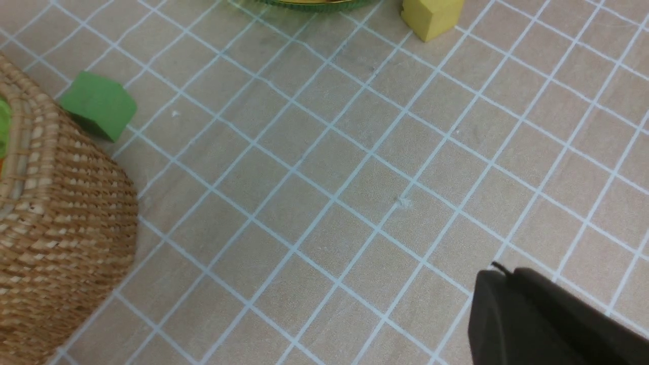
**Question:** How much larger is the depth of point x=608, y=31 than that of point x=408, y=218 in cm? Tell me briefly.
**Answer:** It's 6.4 cm farther away.

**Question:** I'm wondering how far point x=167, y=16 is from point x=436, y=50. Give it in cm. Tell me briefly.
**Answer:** It comes to 23.9 cm.

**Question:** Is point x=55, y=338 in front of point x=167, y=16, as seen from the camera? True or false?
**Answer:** true

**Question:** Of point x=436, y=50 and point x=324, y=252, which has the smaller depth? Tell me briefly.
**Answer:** Point x=324, y=252, I think.

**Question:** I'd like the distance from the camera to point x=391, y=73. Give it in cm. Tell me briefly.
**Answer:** About 38.4 cm from the camera.

